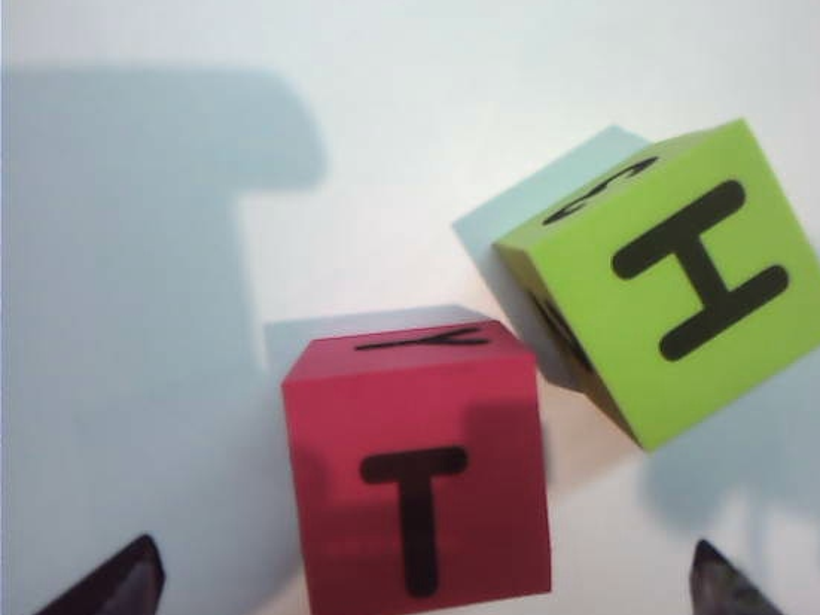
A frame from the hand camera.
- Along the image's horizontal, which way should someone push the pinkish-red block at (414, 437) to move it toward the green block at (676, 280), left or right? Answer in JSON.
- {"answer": "right"}
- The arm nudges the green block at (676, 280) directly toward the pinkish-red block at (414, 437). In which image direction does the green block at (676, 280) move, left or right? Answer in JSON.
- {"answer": "left"}
